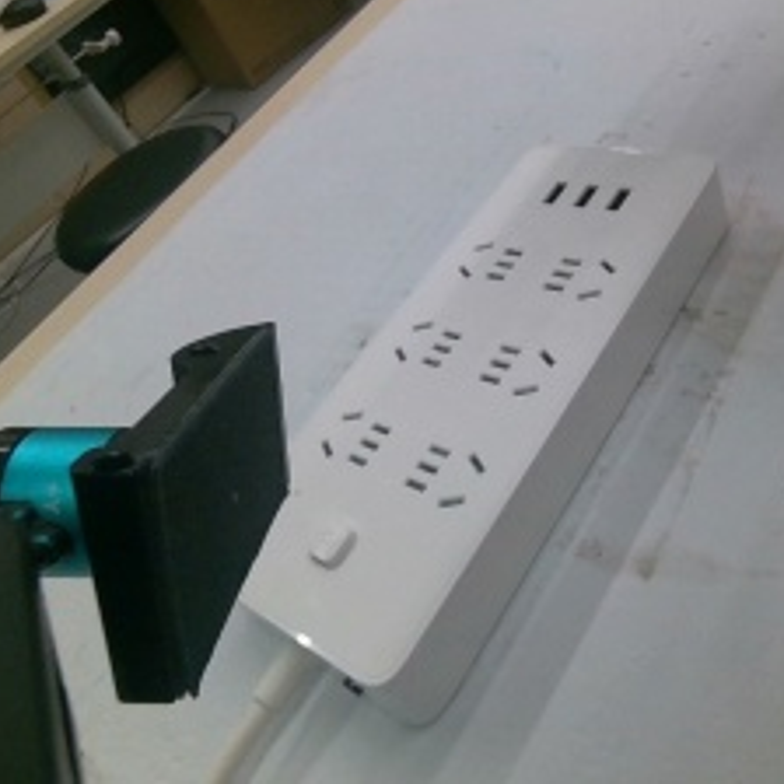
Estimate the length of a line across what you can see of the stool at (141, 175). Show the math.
Real size ≈ 29.2 cm
Opposite edges: (59, 259), (190, 127)
Size in pixels = √((190 − 59)² + (259 − 127)²) = 186 px
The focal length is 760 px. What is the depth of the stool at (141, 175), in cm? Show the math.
Distance from the camera = focal length × real size / size in pixels = 760 × 29.2 / 186 = 119.3 cm
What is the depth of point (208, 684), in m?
0.242
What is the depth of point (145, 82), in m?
2.487
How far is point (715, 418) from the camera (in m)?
0.239
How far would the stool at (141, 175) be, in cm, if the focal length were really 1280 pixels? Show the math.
Distance from the camera = focal length × real size / size in pixels = 1280 × 29.2 / 186 = 200.9 cm
